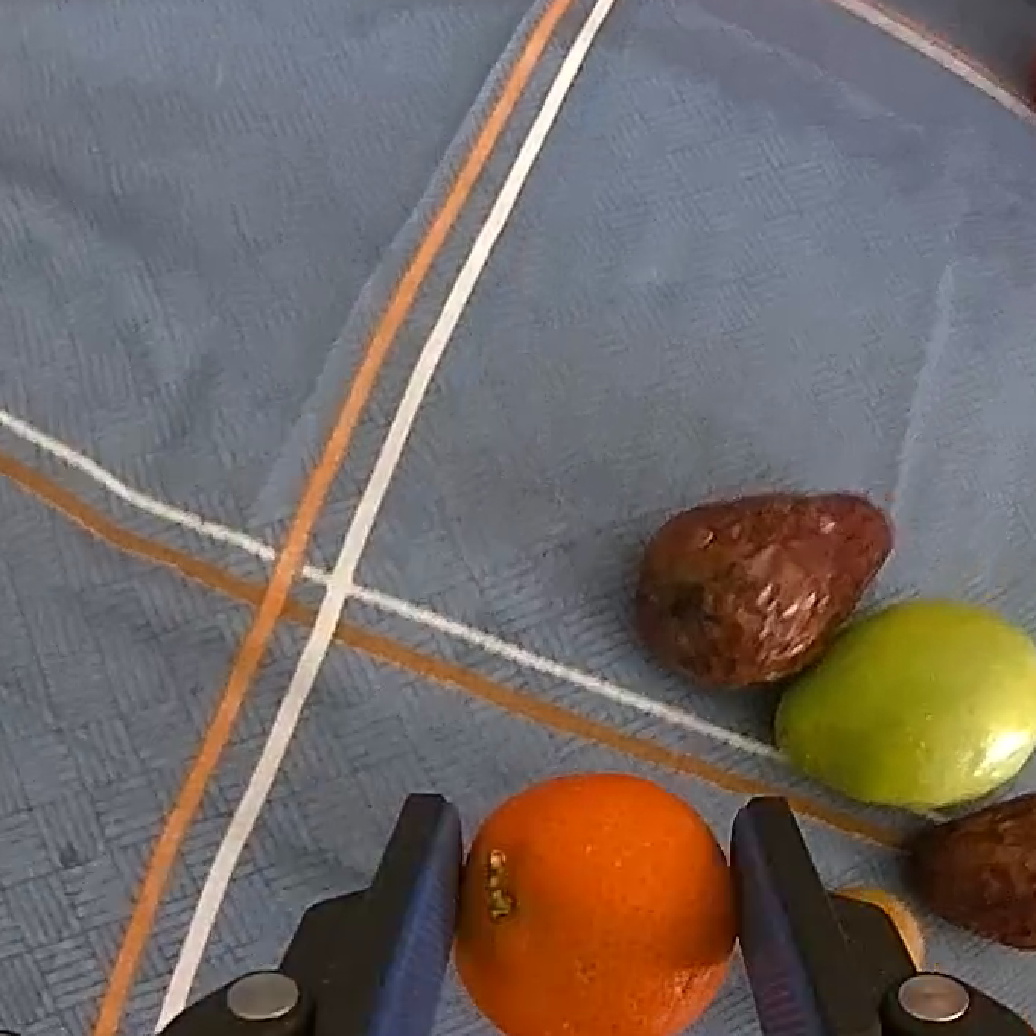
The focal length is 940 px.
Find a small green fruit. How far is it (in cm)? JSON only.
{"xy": [928, 700], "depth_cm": 14.6}
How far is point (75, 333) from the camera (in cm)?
14.7
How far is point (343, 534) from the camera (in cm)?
15.3
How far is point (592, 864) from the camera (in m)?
0.105
